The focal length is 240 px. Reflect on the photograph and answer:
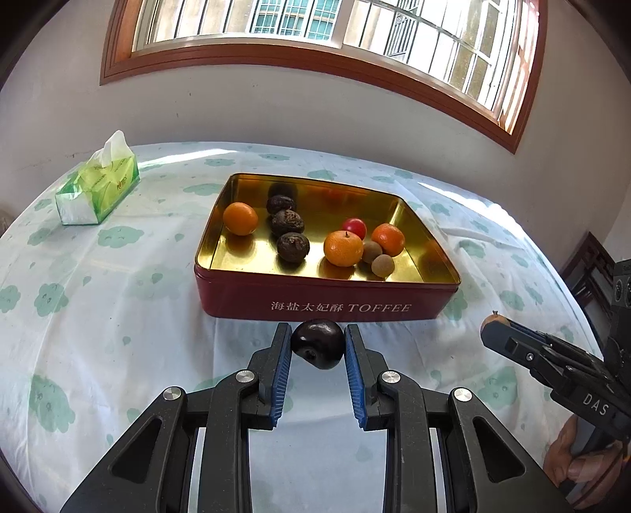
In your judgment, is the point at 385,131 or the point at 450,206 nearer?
the point at 450,206

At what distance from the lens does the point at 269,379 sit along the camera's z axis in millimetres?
77

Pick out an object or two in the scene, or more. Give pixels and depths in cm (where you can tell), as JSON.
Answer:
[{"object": "dark purple plum", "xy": [318, 344], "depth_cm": 11.1}, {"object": "green tissue pack", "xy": [99, 190]}, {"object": "red cherry tomato", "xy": [354, 227]}, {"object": "red TOFFEE tin", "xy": [323, 304], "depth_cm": 18.4}]

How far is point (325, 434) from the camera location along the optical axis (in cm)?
13.1

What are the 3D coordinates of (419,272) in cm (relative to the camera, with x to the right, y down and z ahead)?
(12.5, 0.6, 27.9)

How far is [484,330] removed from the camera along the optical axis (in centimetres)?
12.5

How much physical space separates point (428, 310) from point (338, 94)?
2.067 ft

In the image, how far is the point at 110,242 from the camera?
20.8 centimetres

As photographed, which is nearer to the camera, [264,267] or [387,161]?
[264,267]

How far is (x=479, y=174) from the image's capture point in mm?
735

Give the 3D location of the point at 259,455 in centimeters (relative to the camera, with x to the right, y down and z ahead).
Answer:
(-3.6, 11.5, 11.3)

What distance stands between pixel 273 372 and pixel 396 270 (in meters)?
0.224

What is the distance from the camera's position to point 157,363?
0.139m

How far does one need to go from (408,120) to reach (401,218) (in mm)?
507

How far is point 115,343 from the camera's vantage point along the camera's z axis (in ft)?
0.444

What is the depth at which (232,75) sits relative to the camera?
1.584ft

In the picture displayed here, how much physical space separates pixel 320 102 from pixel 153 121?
51.4cm

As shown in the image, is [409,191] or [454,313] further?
[409,191]
